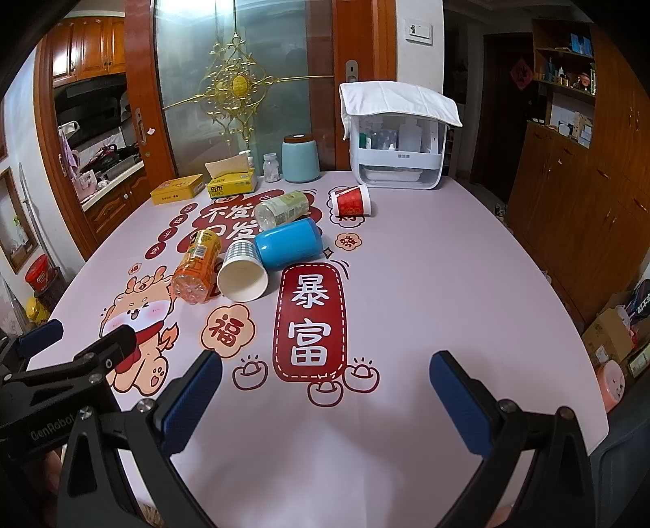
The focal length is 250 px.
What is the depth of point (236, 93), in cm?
58.6
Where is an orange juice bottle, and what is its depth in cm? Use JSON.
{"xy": [195, 275], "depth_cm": 32.3}
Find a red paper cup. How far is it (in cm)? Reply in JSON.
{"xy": [348, 202], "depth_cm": 49.2}
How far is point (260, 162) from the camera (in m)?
0.771
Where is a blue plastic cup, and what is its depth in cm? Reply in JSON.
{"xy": [292, 243], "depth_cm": 38.2}
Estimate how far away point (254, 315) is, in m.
0.338
